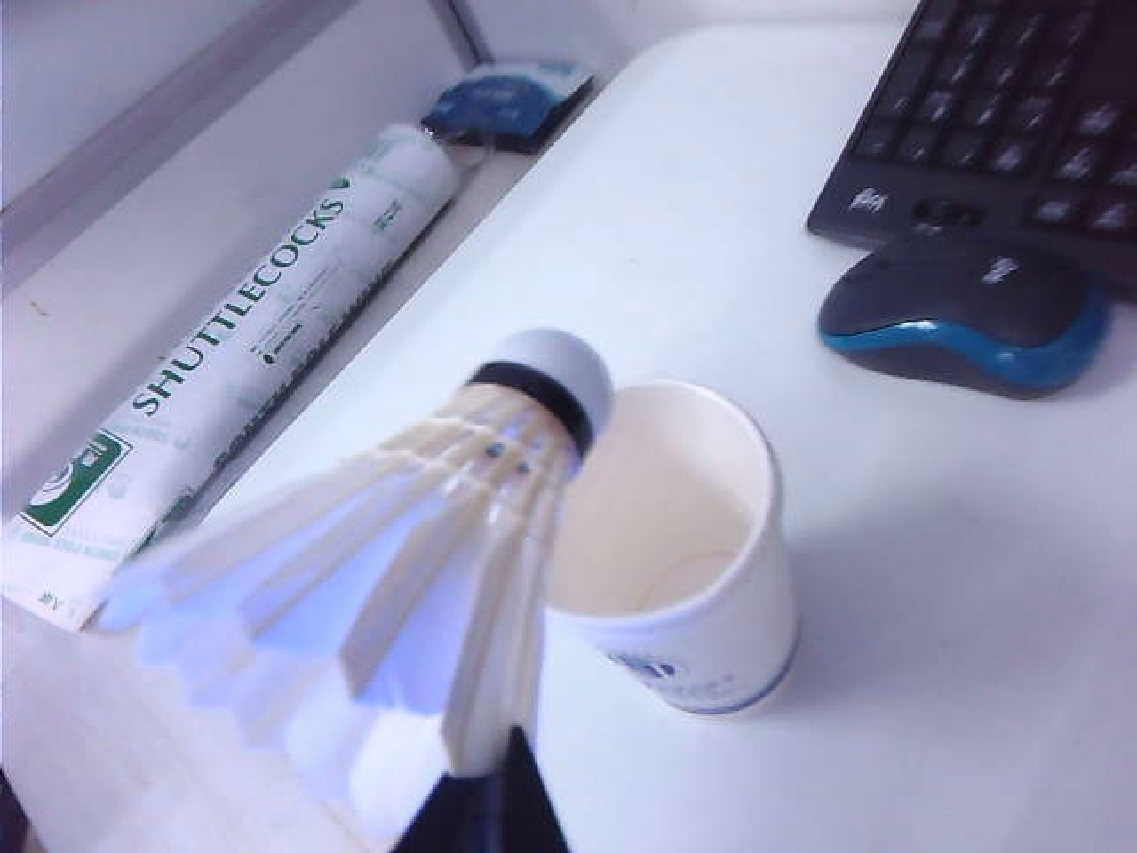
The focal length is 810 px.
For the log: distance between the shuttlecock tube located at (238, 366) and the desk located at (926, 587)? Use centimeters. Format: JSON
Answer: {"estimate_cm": 40.9}
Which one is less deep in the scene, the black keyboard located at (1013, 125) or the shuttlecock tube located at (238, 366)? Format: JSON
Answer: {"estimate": "black keyboard"}
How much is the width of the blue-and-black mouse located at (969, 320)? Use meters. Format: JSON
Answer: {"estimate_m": 0.052}
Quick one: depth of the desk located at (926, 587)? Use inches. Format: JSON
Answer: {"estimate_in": 9.9}
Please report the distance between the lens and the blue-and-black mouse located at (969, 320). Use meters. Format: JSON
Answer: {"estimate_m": 0.267}
